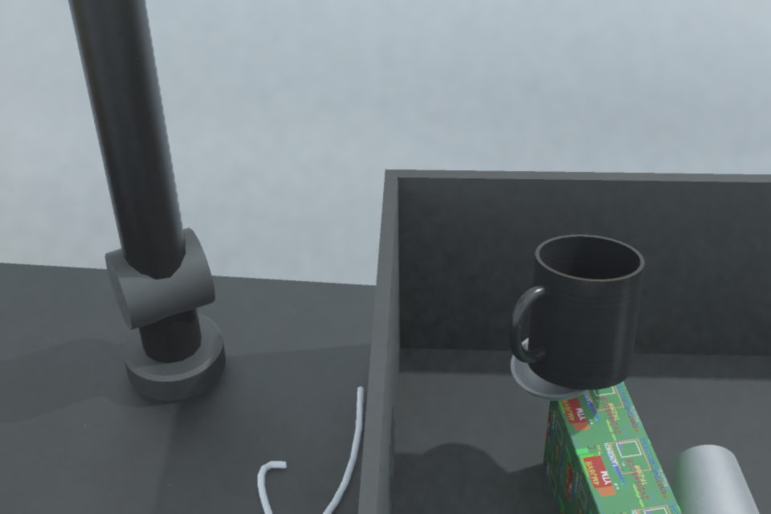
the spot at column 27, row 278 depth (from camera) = 50.0 inches
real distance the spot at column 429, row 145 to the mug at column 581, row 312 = 23.6 inches
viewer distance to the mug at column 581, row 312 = 35.2 inches
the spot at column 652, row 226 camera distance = 41.5 inches
